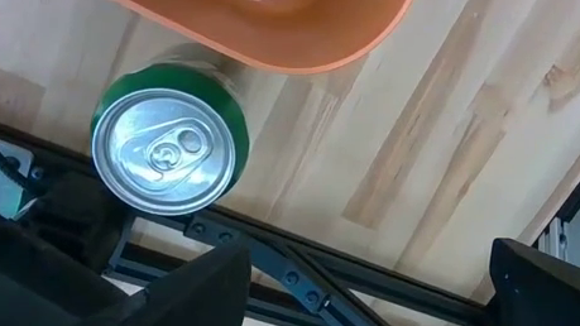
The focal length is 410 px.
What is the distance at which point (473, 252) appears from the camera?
35.3cm

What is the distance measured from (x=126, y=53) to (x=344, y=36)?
0.151 meters

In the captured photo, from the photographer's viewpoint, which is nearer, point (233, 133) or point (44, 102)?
point (233, 133)

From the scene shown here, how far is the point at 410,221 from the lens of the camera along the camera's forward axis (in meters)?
0.335

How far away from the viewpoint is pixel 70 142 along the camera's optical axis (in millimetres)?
286

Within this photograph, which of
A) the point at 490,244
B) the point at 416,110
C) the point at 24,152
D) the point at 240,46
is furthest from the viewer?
the point at 490,244

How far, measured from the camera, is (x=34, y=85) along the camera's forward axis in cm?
27.2

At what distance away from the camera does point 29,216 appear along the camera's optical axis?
225 mm

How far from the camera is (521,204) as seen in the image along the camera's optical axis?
0.340 meters

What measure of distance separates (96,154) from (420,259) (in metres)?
0.277

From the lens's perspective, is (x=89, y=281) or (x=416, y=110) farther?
(x=416, y=110)

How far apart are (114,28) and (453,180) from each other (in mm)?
265

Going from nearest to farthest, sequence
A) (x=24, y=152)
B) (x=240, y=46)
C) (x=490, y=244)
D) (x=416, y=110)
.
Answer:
(x=240, y=46), (x=24, y=152), (x=416, y=110), (x=490, y=244)

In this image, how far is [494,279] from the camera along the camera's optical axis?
0.099 metres

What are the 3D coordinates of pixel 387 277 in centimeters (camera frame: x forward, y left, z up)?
(33.8, -8.3, -9.7)

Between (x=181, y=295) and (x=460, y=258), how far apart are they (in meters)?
0.338

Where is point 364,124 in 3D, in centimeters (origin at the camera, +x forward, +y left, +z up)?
(30.0, -5.6, 2.8)

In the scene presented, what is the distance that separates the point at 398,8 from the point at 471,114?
0.175 meters

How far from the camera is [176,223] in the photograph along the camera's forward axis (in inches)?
11.77

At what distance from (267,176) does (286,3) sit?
0.120m

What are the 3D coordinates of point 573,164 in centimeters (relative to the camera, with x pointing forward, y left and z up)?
(33.1, -24.7, -0.1)

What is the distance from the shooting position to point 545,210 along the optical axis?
34.5 centimetres
